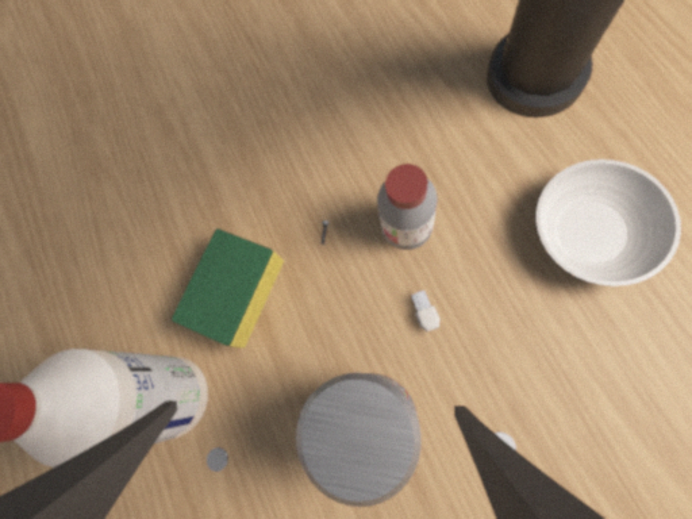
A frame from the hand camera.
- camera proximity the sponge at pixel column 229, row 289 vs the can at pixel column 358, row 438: the can
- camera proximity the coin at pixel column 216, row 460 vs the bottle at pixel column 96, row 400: the bottle
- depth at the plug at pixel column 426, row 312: 36.2cm
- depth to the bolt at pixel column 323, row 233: 40.1cm
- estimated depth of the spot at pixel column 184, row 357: 39.5cm
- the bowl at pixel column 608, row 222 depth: 36.9cm
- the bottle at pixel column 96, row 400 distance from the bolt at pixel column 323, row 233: 21.9cm
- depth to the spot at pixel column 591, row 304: 35.8cm
